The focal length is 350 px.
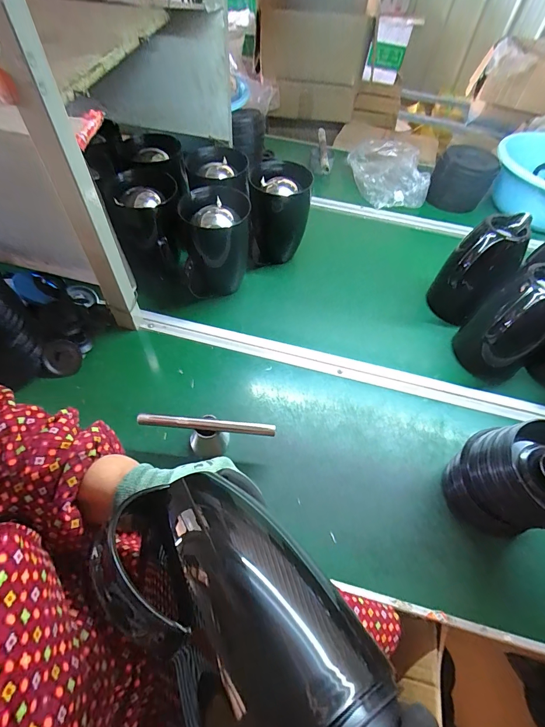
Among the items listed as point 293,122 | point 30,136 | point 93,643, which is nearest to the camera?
point 93,643

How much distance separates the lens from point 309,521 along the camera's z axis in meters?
0.502

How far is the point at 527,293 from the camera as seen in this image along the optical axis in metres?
0.538

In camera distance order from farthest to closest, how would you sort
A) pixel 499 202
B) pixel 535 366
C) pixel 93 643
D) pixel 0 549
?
pixel 499 202 > pixel 535 366 > pixel 93 643 > pixel 0 549

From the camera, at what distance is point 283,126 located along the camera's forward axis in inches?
58.76

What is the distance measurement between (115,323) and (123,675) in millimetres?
530

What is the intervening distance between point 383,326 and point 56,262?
0.642 meters

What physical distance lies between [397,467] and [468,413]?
7.00 inches

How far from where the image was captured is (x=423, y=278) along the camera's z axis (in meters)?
0.842

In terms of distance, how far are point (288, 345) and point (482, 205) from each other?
0.809 meters

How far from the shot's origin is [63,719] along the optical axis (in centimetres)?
21.5

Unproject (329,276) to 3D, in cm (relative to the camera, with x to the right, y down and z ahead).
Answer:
(12.8, -19.6, 78.2)

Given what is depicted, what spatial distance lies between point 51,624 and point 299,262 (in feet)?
2.369

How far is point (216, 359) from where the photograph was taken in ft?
2.161

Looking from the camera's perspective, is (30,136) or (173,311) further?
(173,311)

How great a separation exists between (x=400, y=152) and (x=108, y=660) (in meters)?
1.298

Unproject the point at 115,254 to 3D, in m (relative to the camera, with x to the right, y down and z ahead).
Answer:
(-0.256, -0.178, 0.565)

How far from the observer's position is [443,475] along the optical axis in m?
0.553

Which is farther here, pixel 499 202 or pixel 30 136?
pixel 499 202

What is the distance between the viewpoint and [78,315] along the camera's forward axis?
2.156 feet

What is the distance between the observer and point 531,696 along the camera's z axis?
671 mm

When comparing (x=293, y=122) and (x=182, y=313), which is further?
(x=293, y=122)

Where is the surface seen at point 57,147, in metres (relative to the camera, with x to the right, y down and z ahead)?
(-0.257, -0.258, 0.413)
